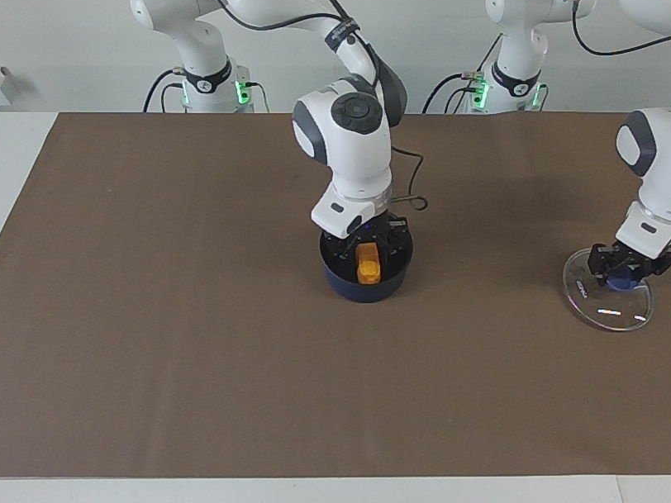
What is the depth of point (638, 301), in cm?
95.1
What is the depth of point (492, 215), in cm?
107.4
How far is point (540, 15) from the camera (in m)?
1.14
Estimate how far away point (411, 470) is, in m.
0.78
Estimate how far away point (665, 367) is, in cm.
88.4
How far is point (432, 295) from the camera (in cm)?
95.9
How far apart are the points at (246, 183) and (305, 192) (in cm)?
13.1
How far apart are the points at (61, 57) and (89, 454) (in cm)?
155.1
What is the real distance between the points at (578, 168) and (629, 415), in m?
0.53
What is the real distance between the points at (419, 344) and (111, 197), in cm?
70.6
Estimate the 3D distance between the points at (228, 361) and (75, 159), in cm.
61.2
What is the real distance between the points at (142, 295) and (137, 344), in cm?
9.5
